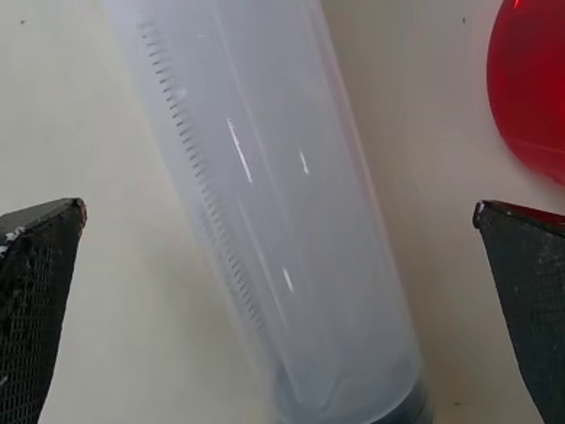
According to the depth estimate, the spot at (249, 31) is 10.4 centimeters from the camera.
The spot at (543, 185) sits 15.9 centimeters from the camera.
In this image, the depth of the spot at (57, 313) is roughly 8.5 centimeters.
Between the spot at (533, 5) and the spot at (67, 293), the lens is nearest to the spot at (67, 293).
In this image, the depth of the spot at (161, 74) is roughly 11.4 centimeters.
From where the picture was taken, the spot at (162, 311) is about 13.3 centimeters away.
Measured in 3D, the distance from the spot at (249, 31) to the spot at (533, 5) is 6.7 centimeters.
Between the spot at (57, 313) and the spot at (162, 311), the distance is 4.9 centimeters.
